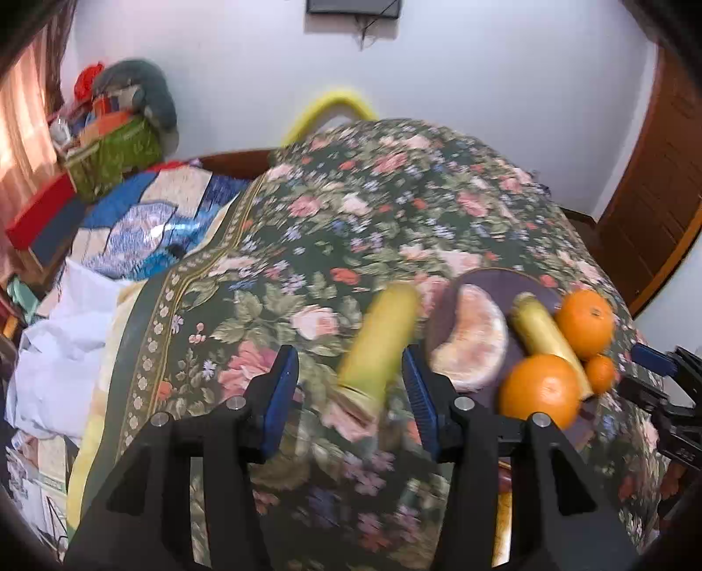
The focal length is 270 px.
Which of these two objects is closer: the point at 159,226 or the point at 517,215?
the point at 517,215

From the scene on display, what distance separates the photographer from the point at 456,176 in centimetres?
40.7

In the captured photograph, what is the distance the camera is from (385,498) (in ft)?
0.40

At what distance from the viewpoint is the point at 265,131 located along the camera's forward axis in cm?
116.4

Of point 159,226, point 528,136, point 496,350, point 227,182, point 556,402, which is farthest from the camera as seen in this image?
point 528,136

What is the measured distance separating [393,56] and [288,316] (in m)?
1.29

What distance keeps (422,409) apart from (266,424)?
50mm

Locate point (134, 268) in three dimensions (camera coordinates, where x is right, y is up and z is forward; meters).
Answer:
(-0.450, 0.030, 0.424)

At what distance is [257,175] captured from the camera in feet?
2.35

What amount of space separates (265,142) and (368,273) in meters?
1.28

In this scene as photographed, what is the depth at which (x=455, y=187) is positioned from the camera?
391 mm

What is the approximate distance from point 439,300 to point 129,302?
0.29 meters

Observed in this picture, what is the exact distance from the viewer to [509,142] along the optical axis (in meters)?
1.21

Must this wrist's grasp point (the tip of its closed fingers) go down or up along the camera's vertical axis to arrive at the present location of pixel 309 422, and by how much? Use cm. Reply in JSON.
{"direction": "down", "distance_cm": 4.8}

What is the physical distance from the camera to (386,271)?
10.48 inches

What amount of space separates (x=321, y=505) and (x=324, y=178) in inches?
17.05

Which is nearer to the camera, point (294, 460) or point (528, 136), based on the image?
point (294, 460)

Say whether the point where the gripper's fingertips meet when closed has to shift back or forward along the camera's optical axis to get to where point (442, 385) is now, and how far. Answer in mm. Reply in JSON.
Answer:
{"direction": "back", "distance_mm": 45}

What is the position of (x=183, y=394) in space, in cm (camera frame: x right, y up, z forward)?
(-12.3, -8.1, 15.7)

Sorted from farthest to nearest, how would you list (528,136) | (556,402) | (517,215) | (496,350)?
1. (528,136)
2. (517,215)
3. (496,350)
4. (556,402)

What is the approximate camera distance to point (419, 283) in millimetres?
257

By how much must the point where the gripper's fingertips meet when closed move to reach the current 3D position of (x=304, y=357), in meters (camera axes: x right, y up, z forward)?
(-0.031, -0.014, 0.042)

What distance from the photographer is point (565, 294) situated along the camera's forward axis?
10.01 inches

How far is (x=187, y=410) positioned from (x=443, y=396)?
16.9 cm

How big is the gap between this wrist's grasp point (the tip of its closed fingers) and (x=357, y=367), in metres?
0.04

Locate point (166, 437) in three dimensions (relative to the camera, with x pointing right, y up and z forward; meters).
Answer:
(-0.053, -0.044, 0.055)

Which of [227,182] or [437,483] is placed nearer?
[437,483]
